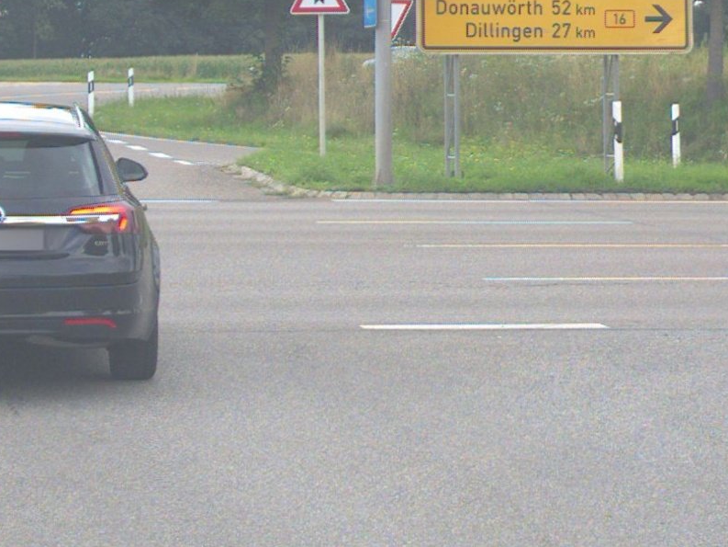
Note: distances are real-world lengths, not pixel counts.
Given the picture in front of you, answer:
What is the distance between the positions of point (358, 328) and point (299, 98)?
47.3m

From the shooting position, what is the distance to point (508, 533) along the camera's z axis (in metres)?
11.7

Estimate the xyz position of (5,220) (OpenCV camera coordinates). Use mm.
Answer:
(-1800, -267, 15846)

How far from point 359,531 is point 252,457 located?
7.42 ft

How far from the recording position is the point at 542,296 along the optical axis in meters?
22.7

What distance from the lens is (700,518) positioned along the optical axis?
12.2 metres

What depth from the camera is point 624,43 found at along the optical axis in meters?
38.0

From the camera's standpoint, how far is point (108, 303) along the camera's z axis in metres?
15.8

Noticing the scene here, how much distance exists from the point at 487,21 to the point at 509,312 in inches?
647

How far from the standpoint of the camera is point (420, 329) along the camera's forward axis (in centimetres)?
2016

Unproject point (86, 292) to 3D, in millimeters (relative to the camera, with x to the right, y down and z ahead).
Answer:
(-1383, 96, 15727)

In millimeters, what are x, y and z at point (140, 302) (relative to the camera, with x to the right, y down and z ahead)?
(-1124, 147, 15834)

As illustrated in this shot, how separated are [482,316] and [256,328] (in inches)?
71.6

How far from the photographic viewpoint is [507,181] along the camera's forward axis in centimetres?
3669

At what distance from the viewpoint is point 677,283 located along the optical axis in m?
24.1

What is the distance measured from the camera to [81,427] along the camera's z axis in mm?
14972
